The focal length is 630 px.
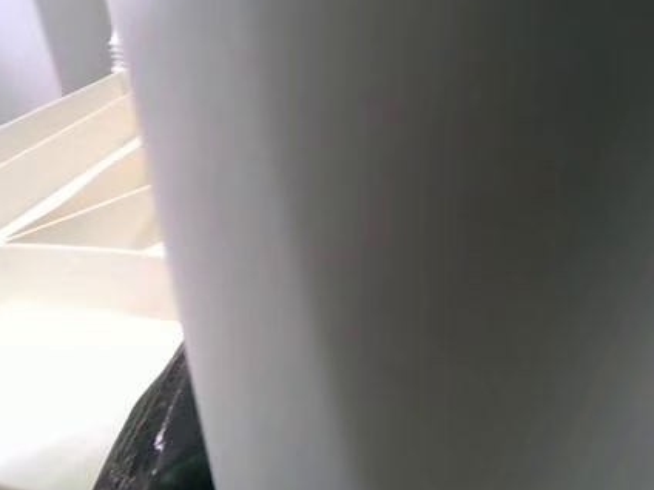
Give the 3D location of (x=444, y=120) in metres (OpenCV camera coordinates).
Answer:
(0.008, -0.009, 0.043)

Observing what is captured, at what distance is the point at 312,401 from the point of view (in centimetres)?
5.6

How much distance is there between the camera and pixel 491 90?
0.041 meters

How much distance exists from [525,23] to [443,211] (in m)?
0.014

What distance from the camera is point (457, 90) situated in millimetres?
42

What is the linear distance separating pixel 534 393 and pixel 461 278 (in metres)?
0.013

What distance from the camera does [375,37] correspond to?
42mm

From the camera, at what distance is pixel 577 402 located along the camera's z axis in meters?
0.052

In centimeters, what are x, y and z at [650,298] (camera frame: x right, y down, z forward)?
(2.5, 0.4, 4.8)

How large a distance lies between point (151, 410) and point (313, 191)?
3.6cm

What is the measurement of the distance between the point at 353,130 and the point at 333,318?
16 mm

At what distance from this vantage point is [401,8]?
0.134 ft

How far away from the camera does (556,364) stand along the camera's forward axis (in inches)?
1.96

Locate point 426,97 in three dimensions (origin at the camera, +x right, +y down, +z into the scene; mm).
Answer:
(7, -10, 42)

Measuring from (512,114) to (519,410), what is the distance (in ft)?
0.083

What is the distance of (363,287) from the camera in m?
0.050

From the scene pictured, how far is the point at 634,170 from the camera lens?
43mm
